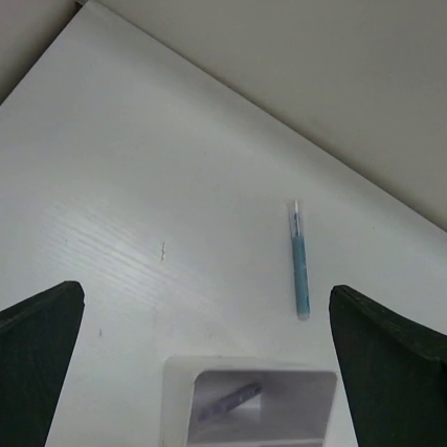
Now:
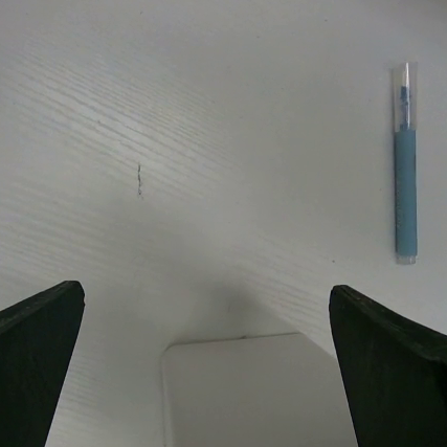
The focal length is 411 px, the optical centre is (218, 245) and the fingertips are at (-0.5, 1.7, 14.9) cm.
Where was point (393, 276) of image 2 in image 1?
[296, 328]
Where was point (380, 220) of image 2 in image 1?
[286, 291]
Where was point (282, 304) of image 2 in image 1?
[241, 338]
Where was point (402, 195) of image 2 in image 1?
[298, 276]
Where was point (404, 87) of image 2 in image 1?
[295, 213]
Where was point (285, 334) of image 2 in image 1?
[245, 357]
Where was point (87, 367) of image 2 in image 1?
[113, 371]
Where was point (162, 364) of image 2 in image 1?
[164, 370]
